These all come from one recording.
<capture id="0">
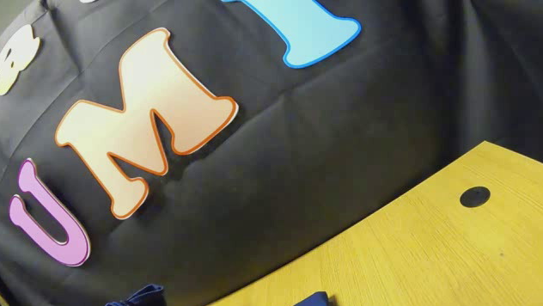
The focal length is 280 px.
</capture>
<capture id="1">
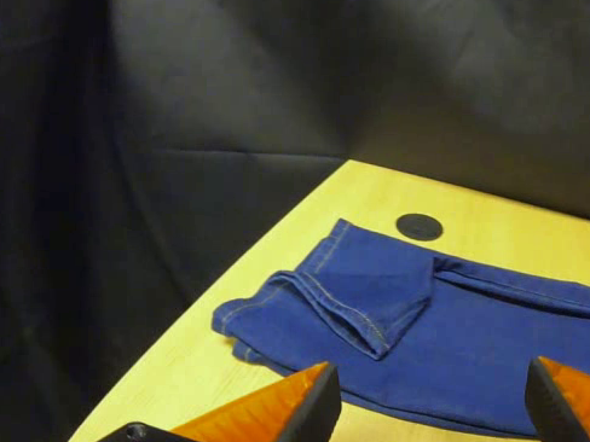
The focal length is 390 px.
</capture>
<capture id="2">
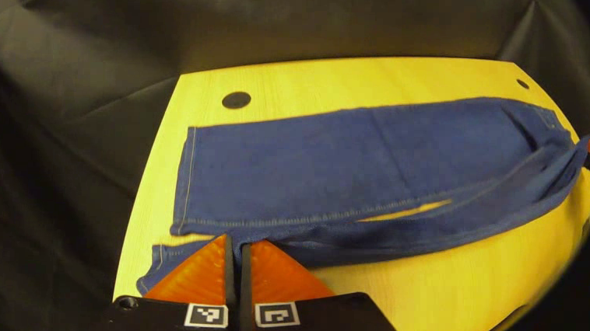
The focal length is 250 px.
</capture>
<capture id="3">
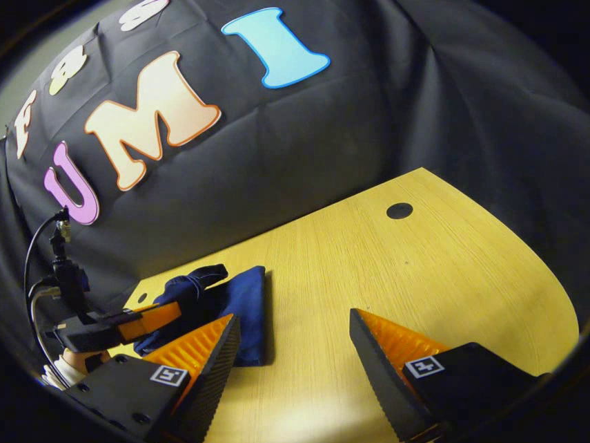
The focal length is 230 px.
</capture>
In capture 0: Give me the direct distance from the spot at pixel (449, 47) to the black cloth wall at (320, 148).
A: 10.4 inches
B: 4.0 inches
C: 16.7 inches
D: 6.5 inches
C: 16.7 inches

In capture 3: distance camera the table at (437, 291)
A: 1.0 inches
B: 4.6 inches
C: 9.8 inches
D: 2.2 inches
C: 9.8 inches

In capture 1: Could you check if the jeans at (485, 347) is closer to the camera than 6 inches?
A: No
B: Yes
A: No

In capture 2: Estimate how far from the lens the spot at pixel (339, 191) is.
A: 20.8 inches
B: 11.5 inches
B: 11.5 inches

